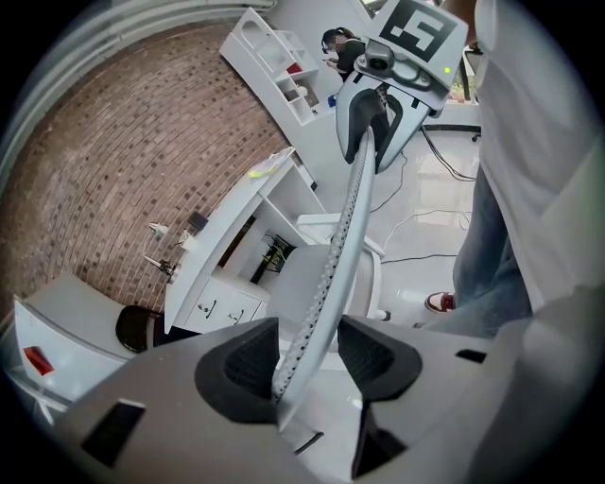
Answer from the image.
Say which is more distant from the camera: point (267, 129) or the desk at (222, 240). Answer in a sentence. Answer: I think point (267, 129).
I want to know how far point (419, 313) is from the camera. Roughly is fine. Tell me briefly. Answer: Looks like 61 cm.
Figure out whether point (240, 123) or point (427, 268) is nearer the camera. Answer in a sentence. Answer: It's point (427, 268).
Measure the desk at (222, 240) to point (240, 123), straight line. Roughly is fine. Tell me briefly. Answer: Roughly 117 cm in a straight line.
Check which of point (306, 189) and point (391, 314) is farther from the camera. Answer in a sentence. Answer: Point (306, 189) sits farther back.
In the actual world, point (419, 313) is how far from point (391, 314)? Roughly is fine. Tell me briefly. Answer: Around 15 cm.
